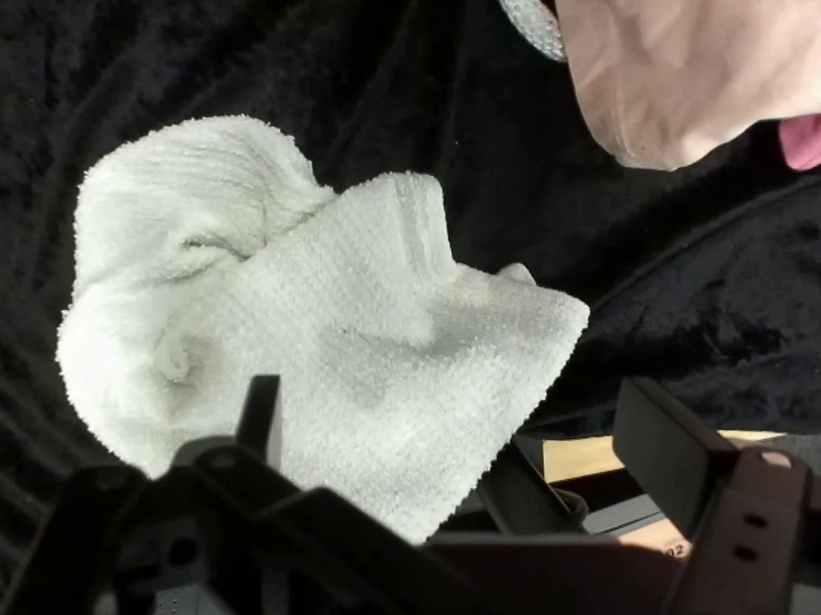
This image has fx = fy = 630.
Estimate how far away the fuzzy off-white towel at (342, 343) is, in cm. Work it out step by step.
Actual size: about 20.7 cm
Edges: (75, 256), (535, 406)
Size in the image = sqrt((535 - 75)^2 + (406 - 256)^2) = 484 px
Distance from the camera = focal length * actual size / size in the image = 630 * 20.7 / 484 = 26.9 cm
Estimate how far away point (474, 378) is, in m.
0.258
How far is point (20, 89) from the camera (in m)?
0.253
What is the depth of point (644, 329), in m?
0.324
